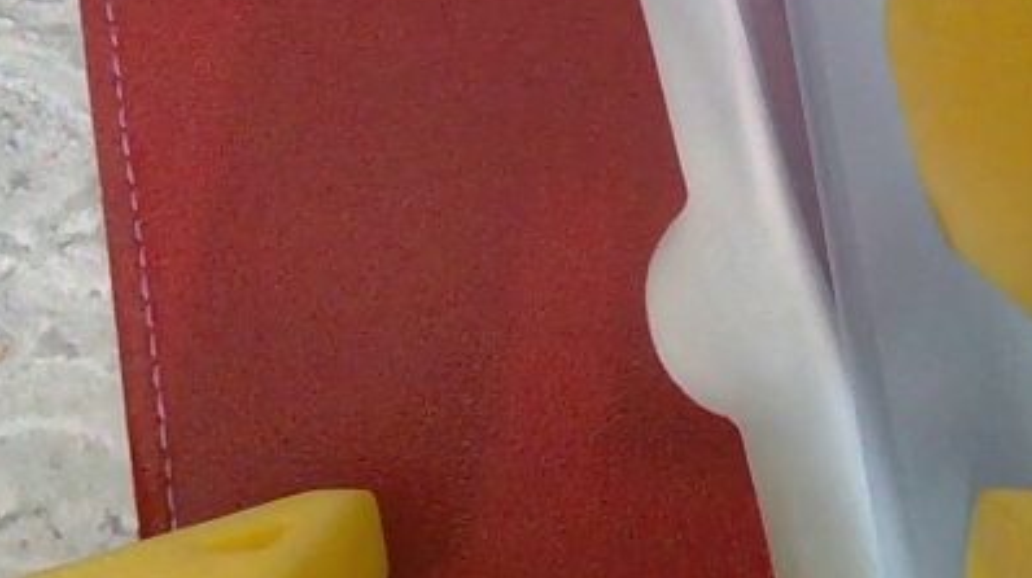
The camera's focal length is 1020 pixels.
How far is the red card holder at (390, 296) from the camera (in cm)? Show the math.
Real span ~ 5.1 cm
Edges: (129, 439), (645, 321)
Span in the image = sqrt((645 - 129)**2 + (439 - 321)**2) = 529 px
Distance = focal length * real span / span in the image = 1020 * 5.1 / 529 = 9.8 cm
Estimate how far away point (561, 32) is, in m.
0.110
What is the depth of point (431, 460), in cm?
9.7
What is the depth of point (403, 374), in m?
0.099
